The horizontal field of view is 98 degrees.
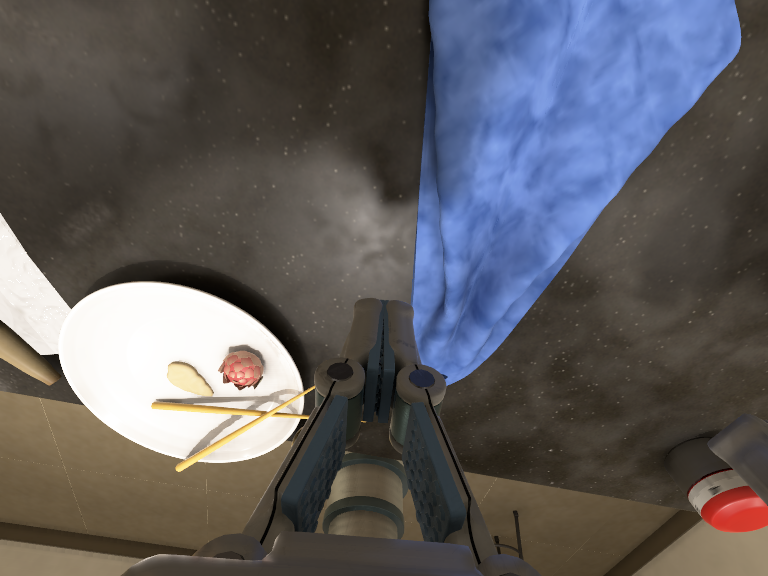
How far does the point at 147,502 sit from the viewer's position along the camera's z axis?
72.20 inches

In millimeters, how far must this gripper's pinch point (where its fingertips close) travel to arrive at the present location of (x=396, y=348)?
24

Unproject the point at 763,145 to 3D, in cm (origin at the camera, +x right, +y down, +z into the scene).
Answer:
(23.6, -8.8, 20.7)

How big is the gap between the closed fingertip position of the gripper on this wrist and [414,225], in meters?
0.12

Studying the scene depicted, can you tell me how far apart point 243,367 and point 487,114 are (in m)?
0.25

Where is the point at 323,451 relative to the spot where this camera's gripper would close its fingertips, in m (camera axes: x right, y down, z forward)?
(-0.013, 0.016, -0.057)

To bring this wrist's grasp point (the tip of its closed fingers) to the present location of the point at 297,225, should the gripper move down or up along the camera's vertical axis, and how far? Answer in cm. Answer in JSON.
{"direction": "up", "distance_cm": 6.7}

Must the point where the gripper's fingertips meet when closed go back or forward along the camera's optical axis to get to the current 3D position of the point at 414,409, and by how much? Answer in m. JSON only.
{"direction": "back", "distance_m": 0.045}

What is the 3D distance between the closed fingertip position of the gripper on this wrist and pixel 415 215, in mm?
124

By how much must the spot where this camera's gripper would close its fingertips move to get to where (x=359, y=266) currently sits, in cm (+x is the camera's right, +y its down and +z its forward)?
(-1.7, -3.8, 11.8)

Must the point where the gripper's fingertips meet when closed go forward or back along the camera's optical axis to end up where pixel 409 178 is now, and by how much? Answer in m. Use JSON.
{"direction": "forward", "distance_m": 0.087}

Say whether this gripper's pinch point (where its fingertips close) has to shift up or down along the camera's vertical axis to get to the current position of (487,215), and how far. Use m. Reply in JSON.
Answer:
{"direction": "up", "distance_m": 0.069}

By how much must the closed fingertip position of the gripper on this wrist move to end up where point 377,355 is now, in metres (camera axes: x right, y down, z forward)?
(-0.001, 0.000, -0.027)

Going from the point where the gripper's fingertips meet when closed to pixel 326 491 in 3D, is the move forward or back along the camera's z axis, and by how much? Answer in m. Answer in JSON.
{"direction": "back", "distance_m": 0.046}

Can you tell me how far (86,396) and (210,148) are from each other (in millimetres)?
253

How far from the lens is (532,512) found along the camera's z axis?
5.849ft

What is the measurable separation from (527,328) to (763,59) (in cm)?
20.7

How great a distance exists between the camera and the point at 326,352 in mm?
292

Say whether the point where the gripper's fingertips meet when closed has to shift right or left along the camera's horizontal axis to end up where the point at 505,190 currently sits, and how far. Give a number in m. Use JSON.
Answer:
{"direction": "right", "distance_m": 0.080}

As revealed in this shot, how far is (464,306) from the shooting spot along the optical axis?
0.843 feet
